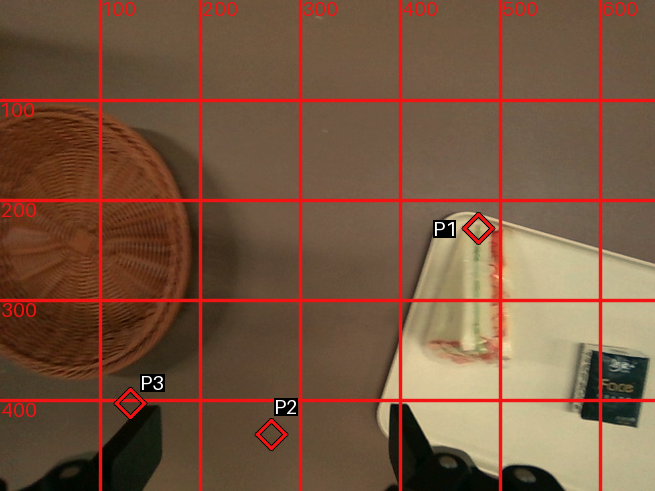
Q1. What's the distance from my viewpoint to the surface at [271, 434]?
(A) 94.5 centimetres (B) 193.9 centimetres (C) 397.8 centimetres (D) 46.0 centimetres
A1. (D)

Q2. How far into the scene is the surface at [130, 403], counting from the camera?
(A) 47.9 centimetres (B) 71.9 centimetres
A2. (A)

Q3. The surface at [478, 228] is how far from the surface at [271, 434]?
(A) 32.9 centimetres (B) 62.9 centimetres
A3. (A)

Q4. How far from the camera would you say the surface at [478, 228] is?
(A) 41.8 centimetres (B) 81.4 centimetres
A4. (A)

